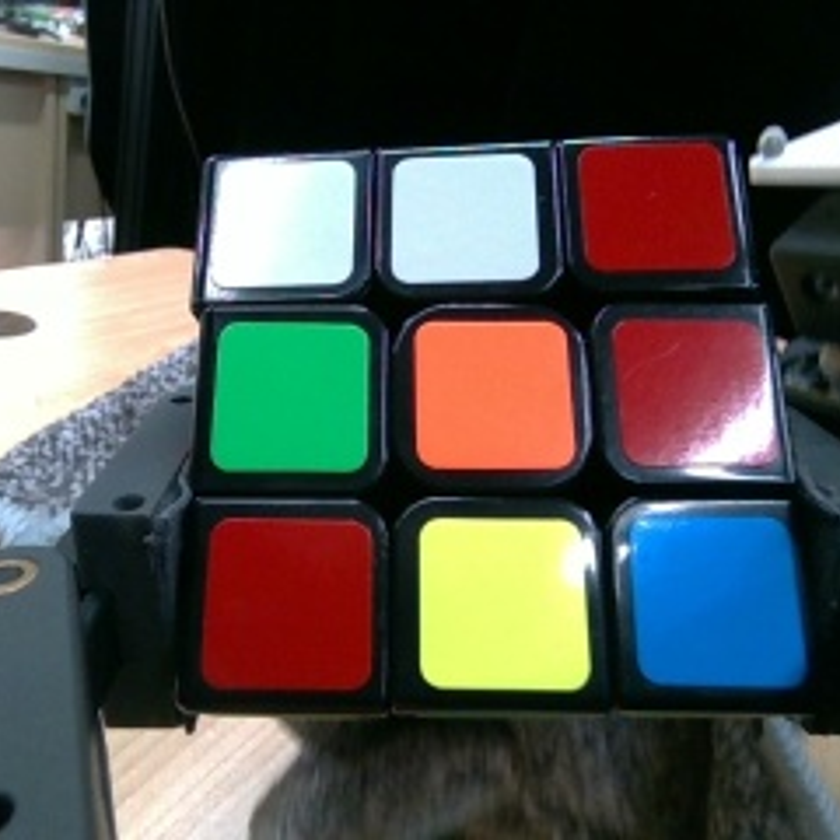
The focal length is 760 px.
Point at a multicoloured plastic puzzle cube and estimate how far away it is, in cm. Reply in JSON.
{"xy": [491, 540], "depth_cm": 7.7}
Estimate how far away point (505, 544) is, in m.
0.077
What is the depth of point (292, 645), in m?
0.077
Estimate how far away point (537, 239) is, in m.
0.085
